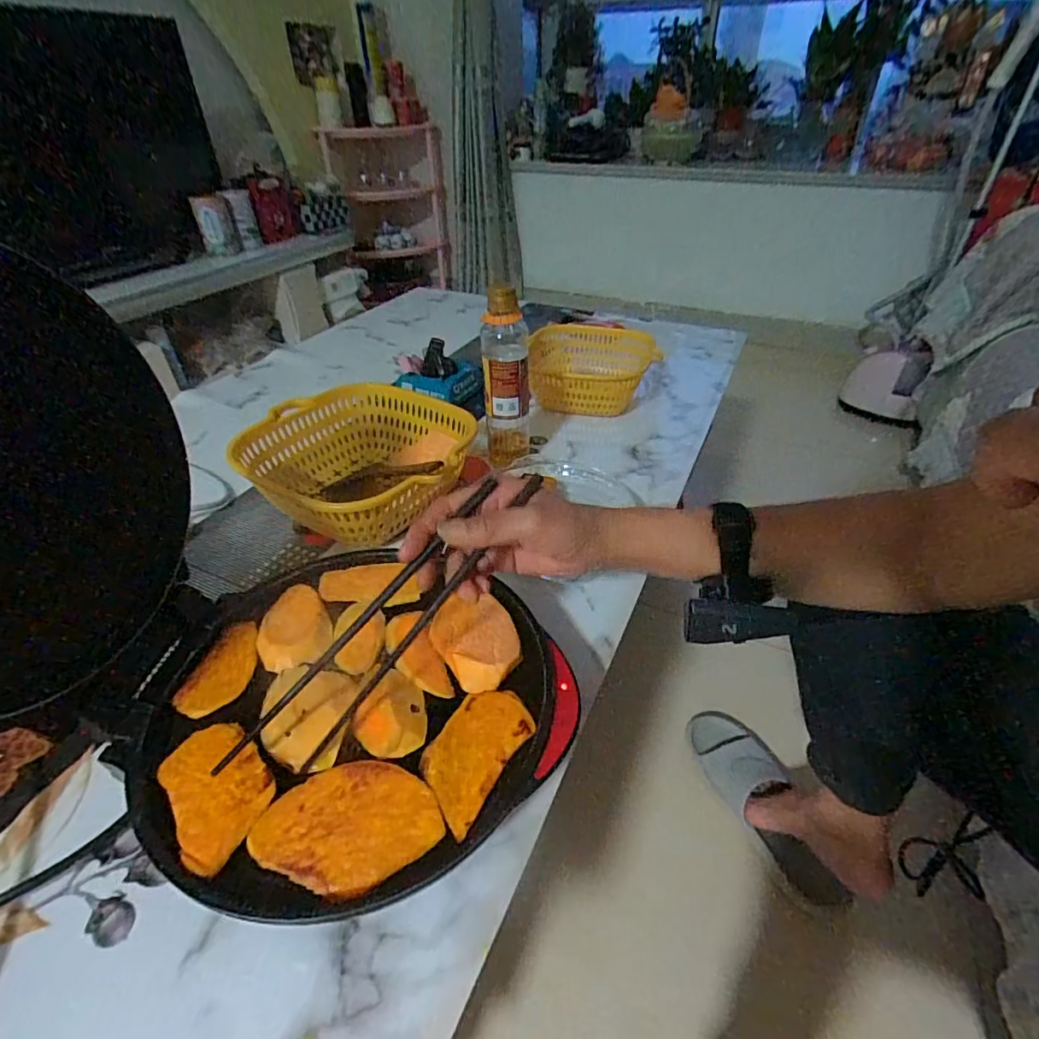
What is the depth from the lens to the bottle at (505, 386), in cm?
65.0
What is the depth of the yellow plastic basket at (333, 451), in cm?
62.1
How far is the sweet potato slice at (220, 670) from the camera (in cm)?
40.1
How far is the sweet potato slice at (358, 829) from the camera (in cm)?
31.3
